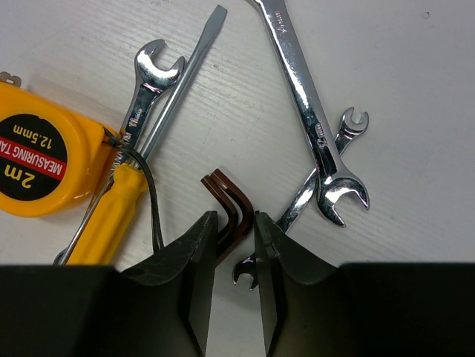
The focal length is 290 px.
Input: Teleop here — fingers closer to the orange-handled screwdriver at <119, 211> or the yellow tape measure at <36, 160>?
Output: The orange-handled screwdriver, it's closer.
